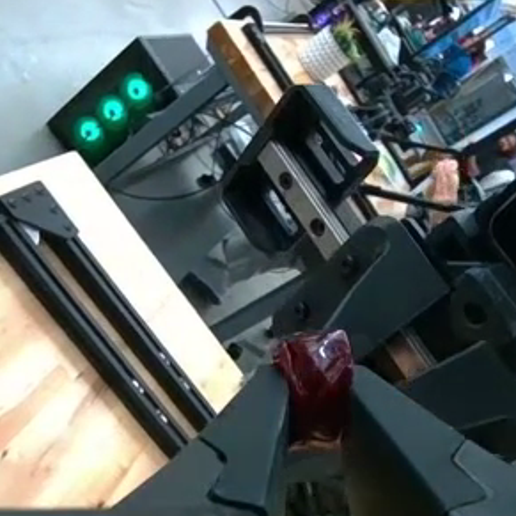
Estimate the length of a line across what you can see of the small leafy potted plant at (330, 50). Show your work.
Physical span ≈ 13.4 cm
Edge pixels: (321, 30), (340, 70)
Apparent span = sqrt((340 - 321)^2 + (70 - 30)^2) = 44 px
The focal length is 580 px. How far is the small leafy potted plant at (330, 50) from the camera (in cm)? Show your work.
Depth = focal length * physical span / apparent span = 580 * 13.4 / 44 = 176.6 cm
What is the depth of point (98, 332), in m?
0.524
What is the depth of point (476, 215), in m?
0.187
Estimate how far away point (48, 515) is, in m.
0.035
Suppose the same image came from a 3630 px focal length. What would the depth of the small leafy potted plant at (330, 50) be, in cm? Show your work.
Depth = focal length * physical span / apparent span = 3630 * 13.4 / 44 = 1105.5 cm
